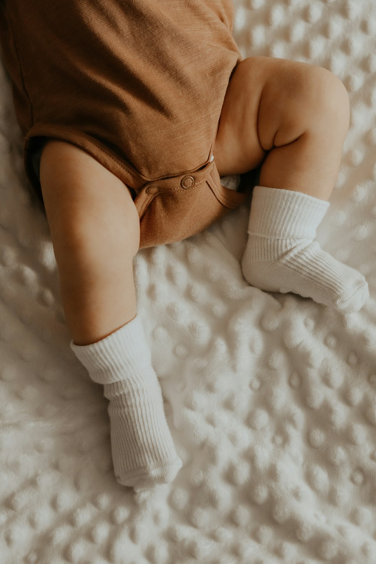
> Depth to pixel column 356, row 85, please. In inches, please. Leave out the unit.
25.2
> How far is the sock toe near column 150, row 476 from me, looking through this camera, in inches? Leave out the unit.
22.1
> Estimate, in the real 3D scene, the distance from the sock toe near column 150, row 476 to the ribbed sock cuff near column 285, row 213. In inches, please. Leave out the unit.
8.7
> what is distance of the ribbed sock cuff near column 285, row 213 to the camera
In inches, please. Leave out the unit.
22.9
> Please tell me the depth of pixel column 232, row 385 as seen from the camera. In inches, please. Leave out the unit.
23.5
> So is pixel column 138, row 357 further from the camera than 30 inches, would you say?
no
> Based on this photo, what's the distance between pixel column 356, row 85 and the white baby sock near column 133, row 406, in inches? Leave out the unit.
12.7
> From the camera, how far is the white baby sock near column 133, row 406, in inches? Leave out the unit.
22.3
